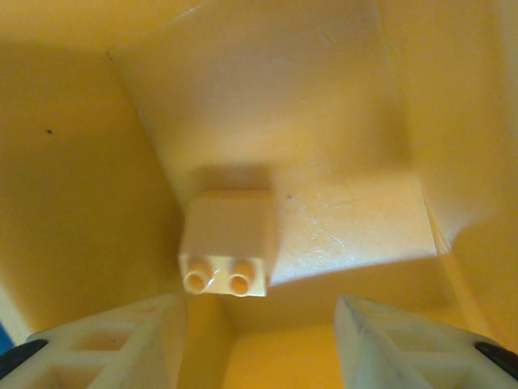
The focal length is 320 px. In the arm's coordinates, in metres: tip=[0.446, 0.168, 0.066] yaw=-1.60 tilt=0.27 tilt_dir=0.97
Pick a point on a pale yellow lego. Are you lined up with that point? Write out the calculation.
Pale yellow lego: at (229, 239)
Where the gripper would land: (277, 266)
Offset right in the image: about -0.017 m
Offset up in the image: about 0.010 m
Image right, in the arm's axes = (cos(yaw), sin(yaw)) = (cos(-1.60), sin(-1.60)) = (-0.029, -1.000)
Image up, in the arm's axes = (-sin(yaw), cos(yaw)) = (1.000, -0.029)
Move = offset right * image right + offset up * image up = -0.017 * (-0.029, -1.000) + 0.010 * (1.000, -0.029) = (0.010, 0.017) m
Target = tip + move = (0.446, 0.168) + (0.010, 0.017) = (0.456, 0.185) m
Length of the move = sqrt(0.010^2 + 0.017^2) = 0.01972 m
Lined up (within 0.02 m)? 0.01972 < 0.02, so yes
